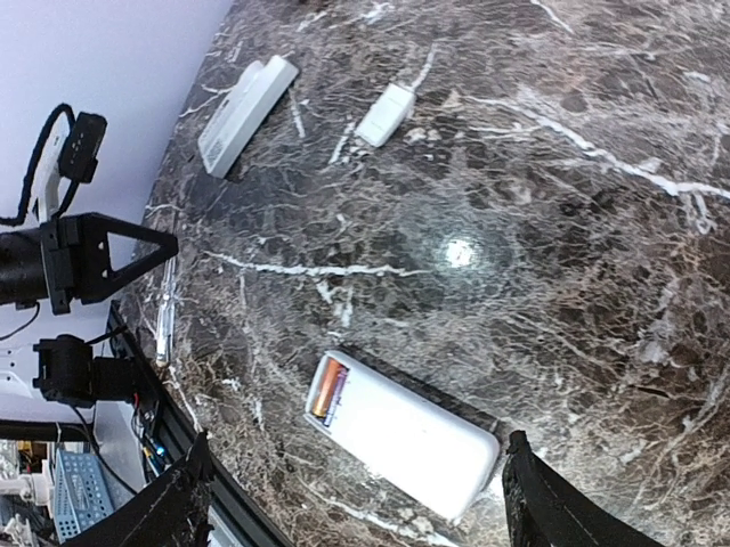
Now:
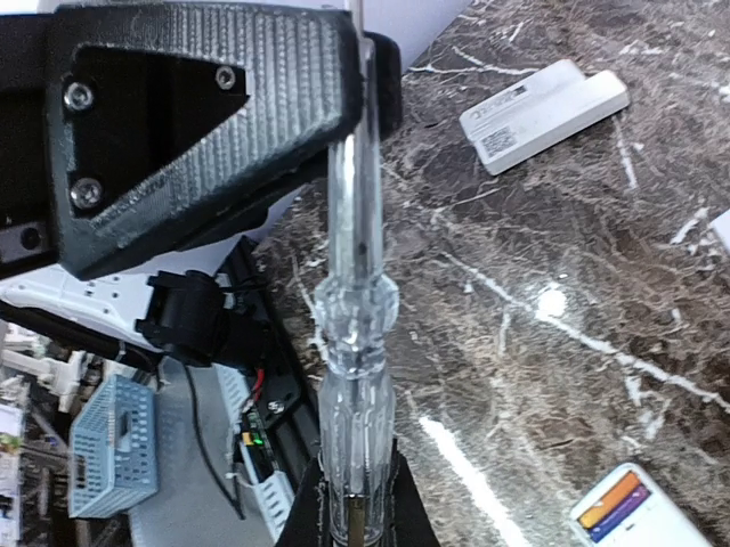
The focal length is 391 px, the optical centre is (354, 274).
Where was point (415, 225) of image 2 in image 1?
[189, 239]
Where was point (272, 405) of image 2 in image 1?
[146, 415]
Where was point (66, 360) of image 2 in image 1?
[39, 470]
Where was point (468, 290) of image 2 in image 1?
[220, 271]
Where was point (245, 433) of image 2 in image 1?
[144, 448]
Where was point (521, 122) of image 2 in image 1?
[226, 129]
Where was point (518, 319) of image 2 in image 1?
[248, 277]
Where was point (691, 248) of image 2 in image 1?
[345, 160]
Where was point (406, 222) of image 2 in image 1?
[185, 240]
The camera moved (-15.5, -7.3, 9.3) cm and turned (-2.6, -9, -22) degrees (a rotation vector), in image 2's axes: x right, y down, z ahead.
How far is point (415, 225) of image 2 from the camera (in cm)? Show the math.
In image 1: (189, 239)
Lens distortion: too large to triangulate
Depth ≈ 37.3 cm
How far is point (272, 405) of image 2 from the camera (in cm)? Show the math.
In image 1: (146, 415)
Lens distortion: too large to triangulate
Depth ≈ 39.2 cm
